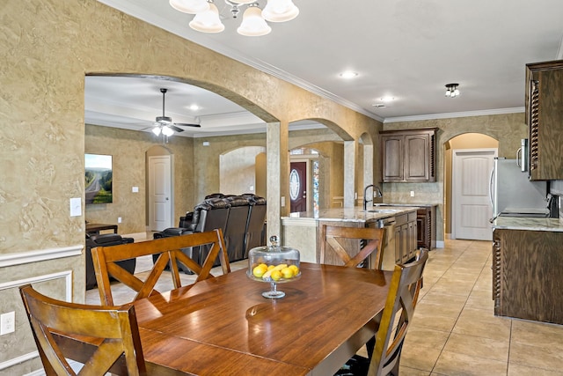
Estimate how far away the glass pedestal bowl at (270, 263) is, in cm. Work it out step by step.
Opposite edges: (273, 235), (273, 299)
Real size ≈ 28.9 cm
Size in pixels = 299 - 235 = 64 px
Focal length ≈ 410 px
Depth = focal length · real size / size in pixels = 410 · 28.9 / 64 = 185.1 cm
